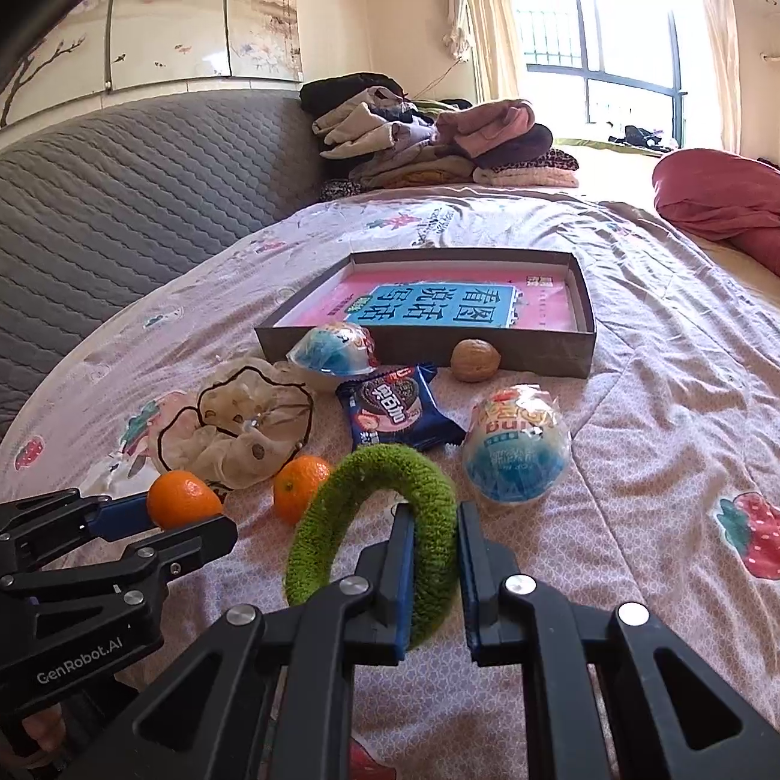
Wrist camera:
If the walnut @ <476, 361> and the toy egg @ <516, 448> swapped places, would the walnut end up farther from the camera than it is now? no
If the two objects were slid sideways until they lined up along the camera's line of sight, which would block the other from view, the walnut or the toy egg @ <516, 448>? the toy egg
